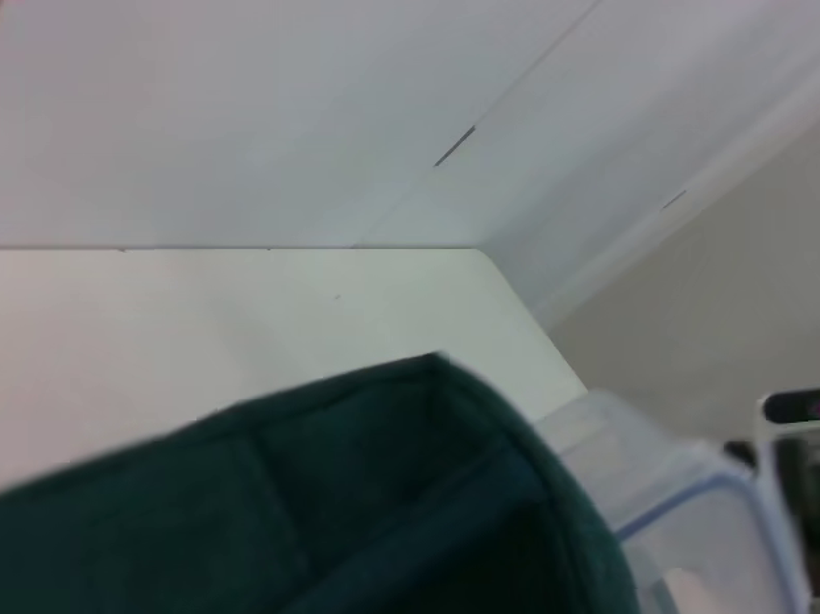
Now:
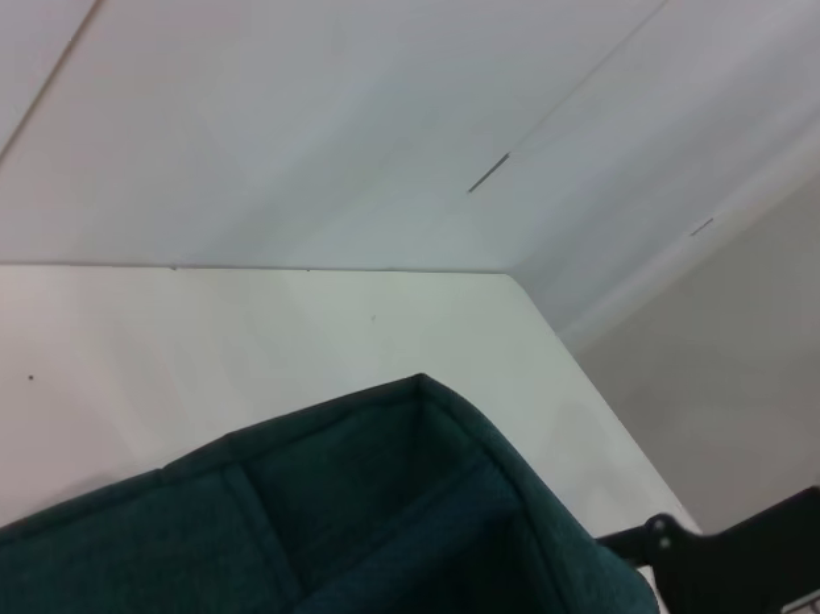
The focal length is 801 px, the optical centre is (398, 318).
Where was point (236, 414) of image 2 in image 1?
[187, 403]
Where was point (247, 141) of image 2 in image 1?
[192, 114]
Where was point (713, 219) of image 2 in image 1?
[685, 192]
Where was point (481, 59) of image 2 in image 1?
[443, 27]
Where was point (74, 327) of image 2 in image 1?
[9, 314]
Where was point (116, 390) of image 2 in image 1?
[55, 381]
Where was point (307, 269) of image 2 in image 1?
[266, 248]
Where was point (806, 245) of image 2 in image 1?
[776, 218]
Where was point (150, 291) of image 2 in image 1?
[94, 274]
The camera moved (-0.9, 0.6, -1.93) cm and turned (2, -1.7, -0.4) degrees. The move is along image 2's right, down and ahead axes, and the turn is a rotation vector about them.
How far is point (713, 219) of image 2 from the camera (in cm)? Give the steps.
Same point in image 1: (685, 192)
Lens distortion: small
Corrected for the turn = (685, 192) rotated by (-2, 1.7, 0.4) degrees = (711, 221)
Parallax in x = 711 - 713 = -2 px, too small to triangulate
Depth ≈ 119.8 cm
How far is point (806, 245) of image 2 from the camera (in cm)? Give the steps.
Same point in image 1: (776, 218)
Lens distortion: small
Corrected for the turn = (776, 218) rotated by (-2, 1.7, 0.4) degrees = (805, 248)
Parallax in y = 248 - 245 = 3 px, too small to triangulate
Depth ≈ 133.6 cm
